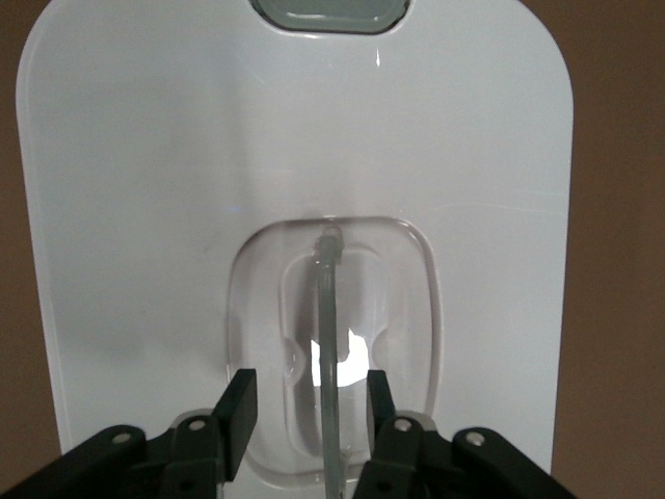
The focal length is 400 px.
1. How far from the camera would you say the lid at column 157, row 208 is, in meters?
It's about 0.156 m away.
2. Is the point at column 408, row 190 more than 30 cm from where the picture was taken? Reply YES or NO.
NO
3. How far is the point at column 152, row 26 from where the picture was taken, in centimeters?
The camera is 14.5 cm from the point at column 152, row 26.
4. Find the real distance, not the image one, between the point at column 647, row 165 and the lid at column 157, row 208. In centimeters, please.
They're about 42.9 cm apart.
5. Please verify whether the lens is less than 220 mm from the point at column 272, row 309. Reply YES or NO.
YES
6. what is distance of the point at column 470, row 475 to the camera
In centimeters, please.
It's roughly 10.1 cm from the lens.
